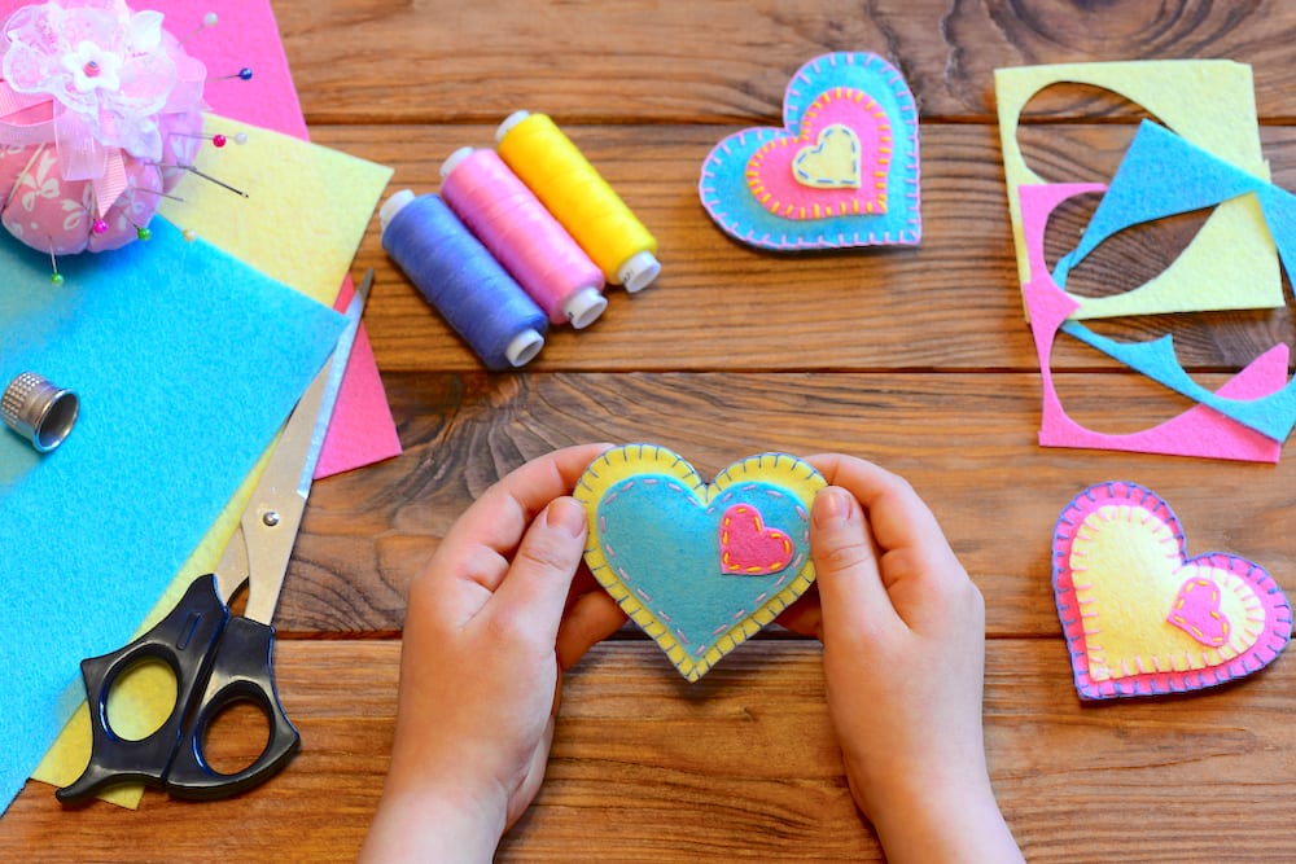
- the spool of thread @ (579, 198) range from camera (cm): 52.6
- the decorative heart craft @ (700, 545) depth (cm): 47.3
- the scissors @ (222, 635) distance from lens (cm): 48.7
